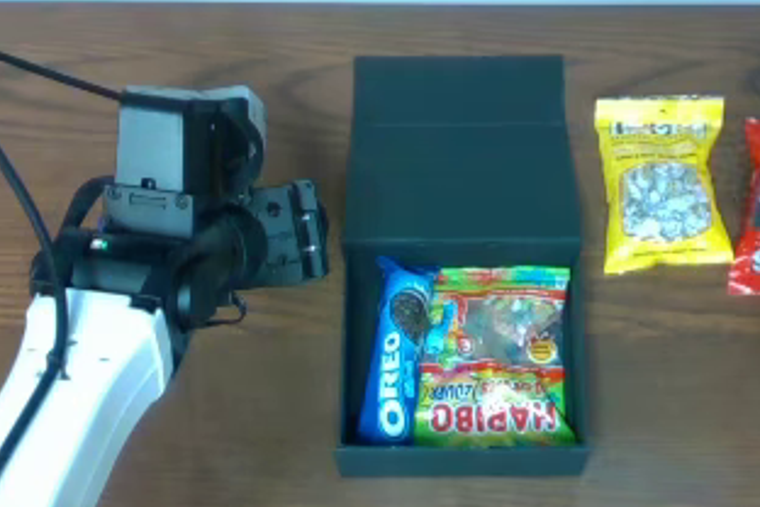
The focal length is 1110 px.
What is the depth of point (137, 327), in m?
0.541
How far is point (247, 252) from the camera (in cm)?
70.8
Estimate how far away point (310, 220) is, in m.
0.748
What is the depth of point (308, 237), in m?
0.752
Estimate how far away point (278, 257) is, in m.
0.739
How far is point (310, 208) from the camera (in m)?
0.752
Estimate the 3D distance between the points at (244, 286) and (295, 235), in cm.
5.2
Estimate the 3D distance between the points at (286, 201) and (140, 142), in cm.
13.6
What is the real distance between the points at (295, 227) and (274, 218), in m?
0.016
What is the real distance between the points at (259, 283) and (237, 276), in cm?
4.2
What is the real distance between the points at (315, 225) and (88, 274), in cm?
21.3
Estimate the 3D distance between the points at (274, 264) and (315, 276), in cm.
3.2
